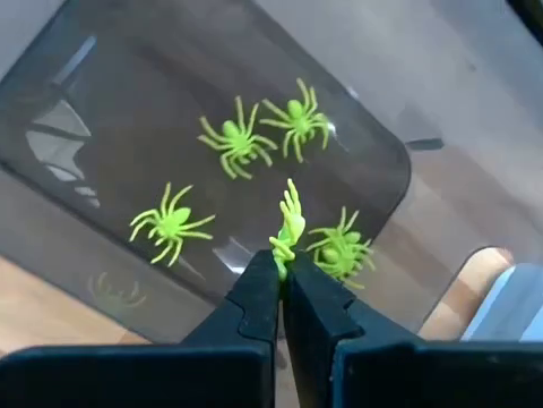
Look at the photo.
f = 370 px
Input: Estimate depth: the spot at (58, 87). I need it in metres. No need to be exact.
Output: 0.14 m
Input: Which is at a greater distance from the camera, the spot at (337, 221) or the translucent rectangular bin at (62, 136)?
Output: The spot at (337, 221)
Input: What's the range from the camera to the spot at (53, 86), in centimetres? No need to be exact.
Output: 14 cm
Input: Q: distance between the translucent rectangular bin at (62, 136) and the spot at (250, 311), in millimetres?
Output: 120 mm
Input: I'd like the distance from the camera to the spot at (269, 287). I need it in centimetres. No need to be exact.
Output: 8 cm
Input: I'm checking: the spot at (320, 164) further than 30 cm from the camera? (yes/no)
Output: No
